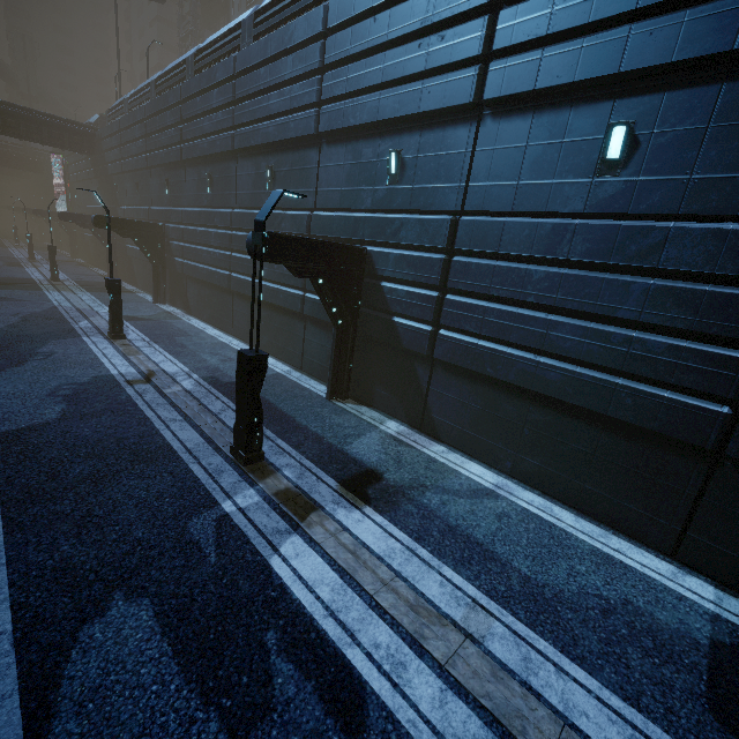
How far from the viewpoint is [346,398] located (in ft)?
41.1

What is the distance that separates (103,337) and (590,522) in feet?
60.0

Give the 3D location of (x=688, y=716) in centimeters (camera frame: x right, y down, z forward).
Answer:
(379, 412, 438)

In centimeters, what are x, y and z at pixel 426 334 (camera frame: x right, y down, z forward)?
(155, -96, 1005)

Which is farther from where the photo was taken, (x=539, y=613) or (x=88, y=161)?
(x=88, y=161)

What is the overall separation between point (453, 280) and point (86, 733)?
9.44 metres

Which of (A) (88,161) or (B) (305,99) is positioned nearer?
(B) (305,99)

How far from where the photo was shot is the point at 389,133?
10406 millimetres

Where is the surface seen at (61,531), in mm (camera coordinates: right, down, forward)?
(-4766, 2513, 5723)

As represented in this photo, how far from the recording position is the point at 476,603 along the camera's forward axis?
5488mm

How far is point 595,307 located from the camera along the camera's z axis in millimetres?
7191

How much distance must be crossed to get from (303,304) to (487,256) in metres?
7.41

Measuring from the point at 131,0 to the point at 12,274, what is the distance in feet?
214

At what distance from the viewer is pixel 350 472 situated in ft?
27.3

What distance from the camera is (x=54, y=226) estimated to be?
165 ft

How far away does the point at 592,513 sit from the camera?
784 centimetres

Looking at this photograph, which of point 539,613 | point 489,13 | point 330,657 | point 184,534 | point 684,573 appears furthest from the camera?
point 489,13

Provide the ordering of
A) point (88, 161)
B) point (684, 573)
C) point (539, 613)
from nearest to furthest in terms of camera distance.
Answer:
point (539, 613) → point (684, 573) → point (88, 161)

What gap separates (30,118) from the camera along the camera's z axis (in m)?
29.0

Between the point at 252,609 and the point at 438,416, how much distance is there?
6.72 m

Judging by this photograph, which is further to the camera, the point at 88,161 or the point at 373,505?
the point at 88,161

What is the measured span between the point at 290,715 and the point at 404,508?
154 inches

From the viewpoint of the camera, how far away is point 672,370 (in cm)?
648
